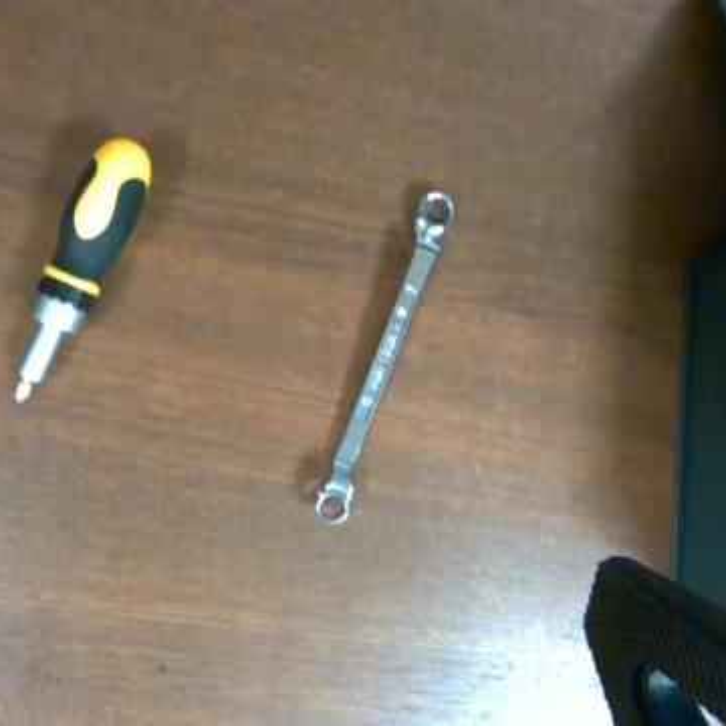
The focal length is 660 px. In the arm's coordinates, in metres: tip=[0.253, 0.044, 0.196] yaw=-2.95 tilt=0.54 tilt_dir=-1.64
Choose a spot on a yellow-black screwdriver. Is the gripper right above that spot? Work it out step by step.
Yellow-black screwdriver: pixel (101, 214)
Spot straight below the gripper: (212, 466)
Error right in the picture ~ -0.049 m
Error up in the picture ~ 0.105 m
Picture right, in the arm's axes = (cos(yaw), sin(yaw)) = (cos(-2.95), sin(-2.95)) = (-0.982, -0.190)
Picture up, in the arm's axes = (-sin(yaw), cos(yaw)) = (0.190, -0.982)
Move = error right * picture right + error up * picture up = -0.049 * (-0.982, -0.190) + 0.105 * (0.190, -0.982) = (0.068, -0.094) m
New position = tip + move = (0.253, 0.044) + (0.068, -0.094) = (0.321, -0.050) m
Length of the move = sqrt(0.068**2 + (-0.094)**2) = 0.116 m
Lined up (within 0.02 m)? 0.116 >= 0.02, so no
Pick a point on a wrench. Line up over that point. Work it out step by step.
Wrench: pixel (333, 503)
Spot straight below the gripper: (212, 466)
Error right in the picture ~ 0.058 m
Error up in the picture ~ -0.017 m
Picture right, in the arm's axes = (cos(yaw), sin(yaw)) = (cos(-2.95), sin(-2.95)) = (-0.982, -0.190)
Picture up, in the arm's axes = (-sin(yaw), cos(yaw)) = (0.190, -0.982)
Move = error right * picture right + error up * picture up = 0.058 * (-0.982, -0.190) + (-0.017) * (0.190, -0.982) = (-0.060, 0.006) m
New position = tip + move = (0.253, 0.044) + (-0.060, 0.006) = (0.193, 0.050) m
Length of the move = sqrt((-0.060)**2 + 0.006**2) = 0.060 m
Lined up to begin with (within 0.02 m)? 0.060 >= 0.02, so no
